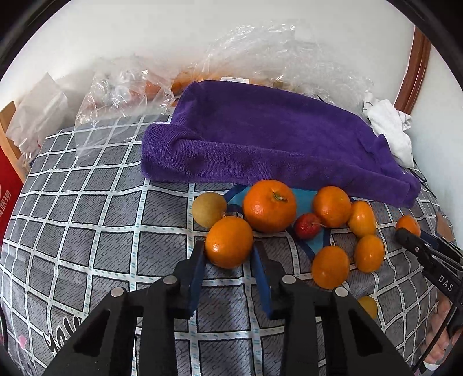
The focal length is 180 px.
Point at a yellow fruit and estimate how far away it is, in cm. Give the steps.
Pixel: (209, 205)
Edge pixels: (195, 220), (222, 196)
Size in pixels = sqrt((222 - 195)^2 + (220 - 196)^2) = 36 px
True size ≈ 2.7 cm
Distance = focal length * true size / size in pixels = 180 * 2.7 / 36 = 13.5 cm
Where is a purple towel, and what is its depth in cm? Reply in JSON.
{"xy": [242, 133], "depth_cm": 21.4}
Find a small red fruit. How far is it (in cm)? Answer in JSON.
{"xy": [307, 225], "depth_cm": 13.1}
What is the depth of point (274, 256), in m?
0.128
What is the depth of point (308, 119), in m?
0.274
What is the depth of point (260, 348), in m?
0.082
